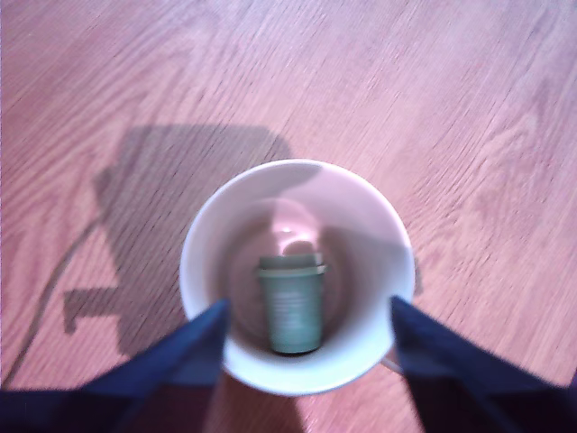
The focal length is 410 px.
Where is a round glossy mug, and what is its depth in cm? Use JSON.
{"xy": [291, 207], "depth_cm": 18.5}
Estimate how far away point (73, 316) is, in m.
0.21
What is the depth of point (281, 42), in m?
0.25
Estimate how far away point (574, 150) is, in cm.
25.1
